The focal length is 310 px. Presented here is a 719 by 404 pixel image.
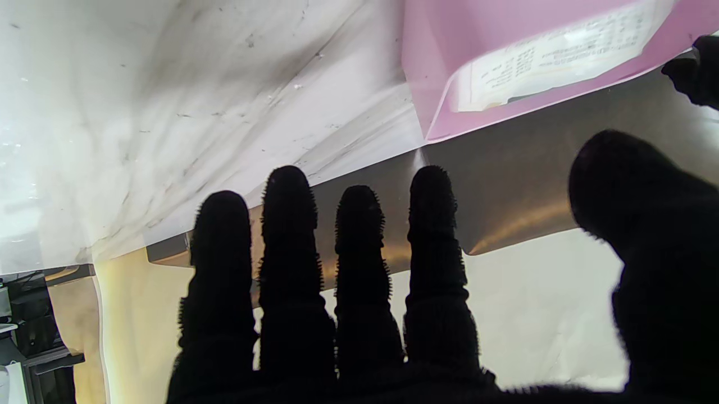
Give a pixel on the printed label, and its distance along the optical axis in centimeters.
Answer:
(553, 58), 16.9 centimeters

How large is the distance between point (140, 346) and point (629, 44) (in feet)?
2.496

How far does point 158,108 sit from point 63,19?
2.84 inches

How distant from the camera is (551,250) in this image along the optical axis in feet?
1.380

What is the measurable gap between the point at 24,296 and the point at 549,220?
3.215m

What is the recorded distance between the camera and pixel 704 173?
390 mm

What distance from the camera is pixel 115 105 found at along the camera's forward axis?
16.6 cm

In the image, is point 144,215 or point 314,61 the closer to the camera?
point 314,61

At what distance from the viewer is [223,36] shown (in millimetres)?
143

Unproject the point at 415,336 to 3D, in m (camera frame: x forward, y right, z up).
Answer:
(0.096, 0.018, -0.042)

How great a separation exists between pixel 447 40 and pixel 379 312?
0.108m

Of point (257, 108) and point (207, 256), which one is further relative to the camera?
point (257, 108)

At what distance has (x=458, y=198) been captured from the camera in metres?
0.457

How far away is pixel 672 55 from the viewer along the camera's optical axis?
179 millimetres

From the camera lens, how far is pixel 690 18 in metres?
0.164

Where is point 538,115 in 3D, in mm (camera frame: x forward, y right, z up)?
(442, 261, 127)

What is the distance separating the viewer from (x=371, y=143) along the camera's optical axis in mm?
380

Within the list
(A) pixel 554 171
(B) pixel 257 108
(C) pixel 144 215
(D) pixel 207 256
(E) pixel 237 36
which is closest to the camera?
(D) pixel 207 256
